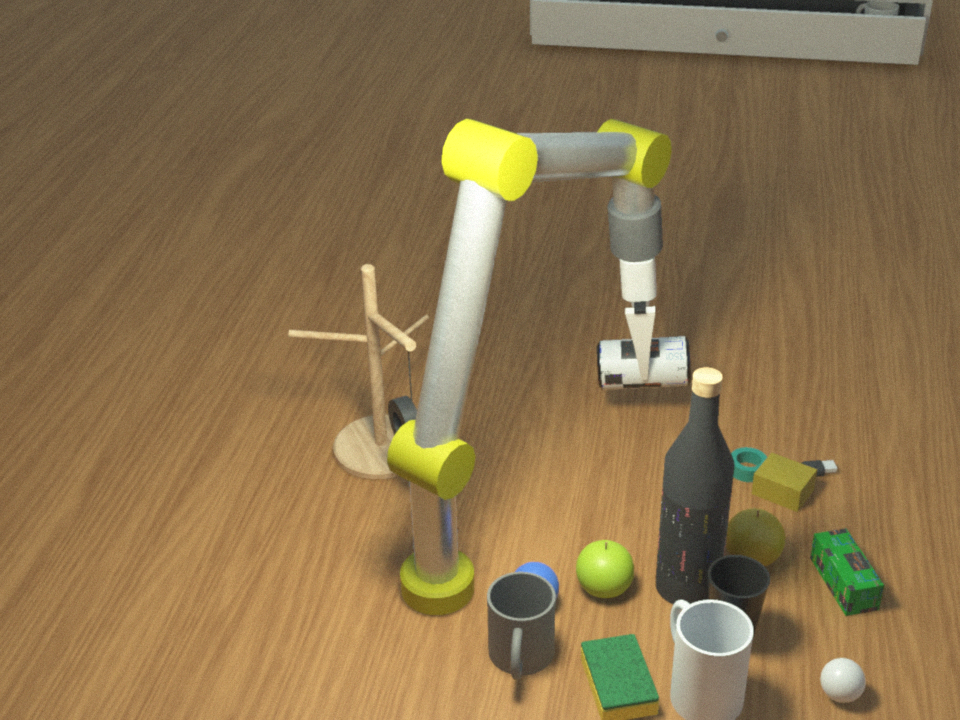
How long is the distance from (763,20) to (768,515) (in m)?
1.55

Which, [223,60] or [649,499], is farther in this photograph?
[223,60]

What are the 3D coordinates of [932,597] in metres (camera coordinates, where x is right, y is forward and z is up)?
(0.522, 1.535, -0.274)

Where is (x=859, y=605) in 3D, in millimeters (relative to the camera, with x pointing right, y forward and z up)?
(430, 1506, -278)

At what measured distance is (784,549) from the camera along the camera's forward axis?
160.6cm

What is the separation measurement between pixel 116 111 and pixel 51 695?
1561 millimetres

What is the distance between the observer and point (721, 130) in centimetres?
257.7

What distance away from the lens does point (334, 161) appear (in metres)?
2.50

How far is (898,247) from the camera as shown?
2.19 metres

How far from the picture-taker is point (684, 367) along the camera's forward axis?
1744mm

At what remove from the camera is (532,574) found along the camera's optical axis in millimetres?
1459

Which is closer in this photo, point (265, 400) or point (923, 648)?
point (923, 648)

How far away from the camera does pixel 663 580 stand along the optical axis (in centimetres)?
152.8

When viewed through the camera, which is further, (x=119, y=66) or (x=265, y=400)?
(x=119, y=66)

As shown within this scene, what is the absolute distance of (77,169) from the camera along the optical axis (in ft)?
8.18

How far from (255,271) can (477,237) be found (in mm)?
909

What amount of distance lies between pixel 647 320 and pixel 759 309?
0.43m
